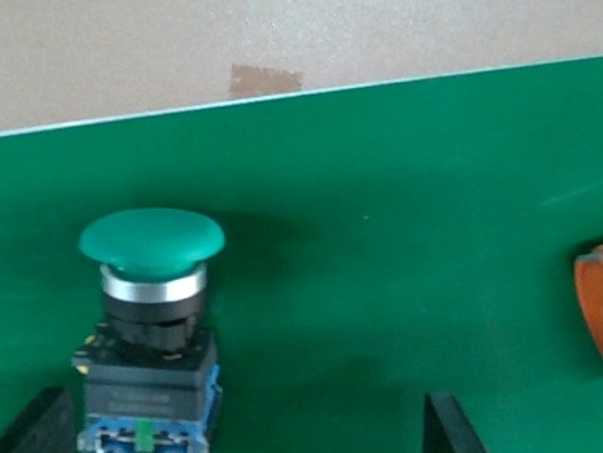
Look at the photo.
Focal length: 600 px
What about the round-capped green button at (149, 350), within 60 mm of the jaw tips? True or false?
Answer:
true
